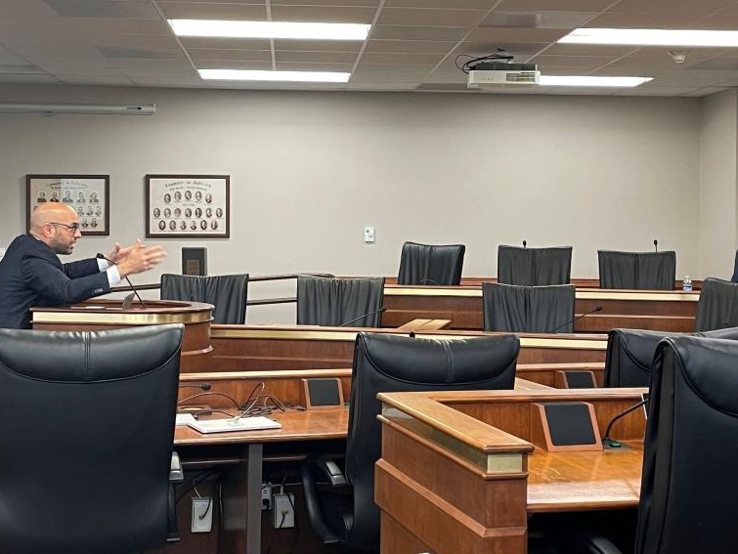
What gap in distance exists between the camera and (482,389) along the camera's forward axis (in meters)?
2.95

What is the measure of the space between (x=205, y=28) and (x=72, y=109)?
297 cm

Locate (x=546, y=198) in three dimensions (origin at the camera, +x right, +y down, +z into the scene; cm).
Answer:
(176, -78, 942)

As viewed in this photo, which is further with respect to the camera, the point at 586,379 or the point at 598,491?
the point at 586,379

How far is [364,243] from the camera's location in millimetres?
9246

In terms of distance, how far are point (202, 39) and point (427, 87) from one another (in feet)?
9.22

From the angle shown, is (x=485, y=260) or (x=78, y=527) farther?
(x=485, y=260)

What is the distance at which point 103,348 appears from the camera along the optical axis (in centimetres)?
267

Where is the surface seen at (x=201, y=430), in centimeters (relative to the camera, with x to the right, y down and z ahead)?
(-55, 51, 314)

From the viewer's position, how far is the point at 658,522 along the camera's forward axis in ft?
6.16

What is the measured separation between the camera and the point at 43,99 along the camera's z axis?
8.81 meters

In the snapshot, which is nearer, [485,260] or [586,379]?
[586,379]

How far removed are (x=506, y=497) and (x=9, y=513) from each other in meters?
1.48

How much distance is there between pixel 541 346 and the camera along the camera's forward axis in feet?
14.2

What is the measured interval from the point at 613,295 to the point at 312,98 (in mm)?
3667

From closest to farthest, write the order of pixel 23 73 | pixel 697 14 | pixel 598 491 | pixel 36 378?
pixel 598 491 < pixel 36 378 < pixel 697 14 < pixel 23 73

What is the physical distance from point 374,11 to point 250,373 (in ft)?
9.42

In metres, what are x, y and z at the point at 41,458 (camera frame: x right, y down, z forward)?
(-0.92, 0.51, 2.66)

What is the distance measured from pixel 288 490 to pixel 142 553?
69 centimetres

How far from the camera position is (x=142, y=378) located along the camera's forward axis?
270cm

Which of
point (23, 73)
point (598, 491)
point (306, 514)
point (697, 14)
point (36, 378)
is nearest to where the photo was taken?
point (598, 491)

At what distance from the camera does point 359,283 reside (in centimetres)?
606

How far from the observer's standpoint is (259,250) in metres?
9.13
